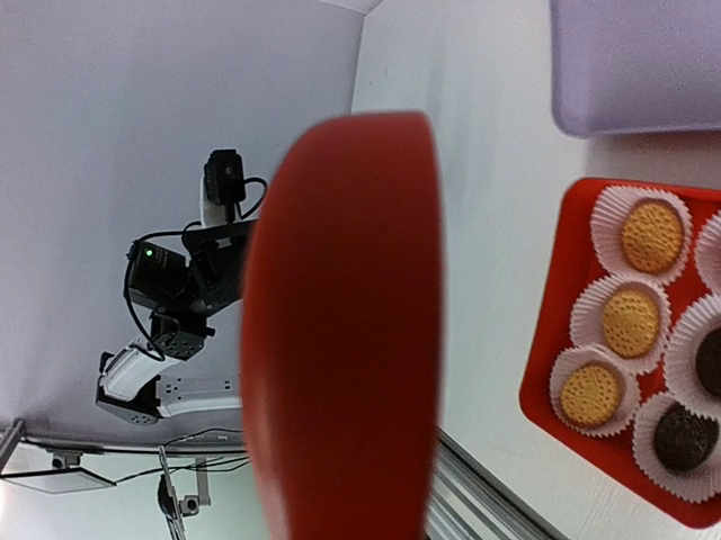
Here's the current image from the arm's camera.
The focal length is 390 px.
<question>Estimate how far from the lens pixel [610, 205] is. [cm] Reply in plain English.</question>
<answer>The range from the camera to pixel [610, 205] is 24.0 centimeters.</answer>
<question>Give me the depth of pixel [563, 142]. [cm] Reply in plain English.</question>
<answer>The depth of pixel [563, 142] is 30.1 centimeters.</answer>
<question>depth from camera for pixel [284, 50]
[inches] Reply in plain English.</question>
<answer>Looking through the camera, pixel [284, 50] is about 29.1 inches away.</answer>
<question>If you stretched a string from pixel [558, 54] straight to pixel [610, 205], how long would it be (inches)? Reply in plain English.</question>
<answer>The direct distance between pixel [558, 54] and pixel [610, 205] works out to 6.6 inches.</answer>
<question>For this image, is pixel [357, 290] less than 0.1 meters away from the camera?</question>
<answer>yes</answer>
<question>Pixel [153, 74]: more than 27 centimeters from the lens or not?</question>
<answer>yes</answer>
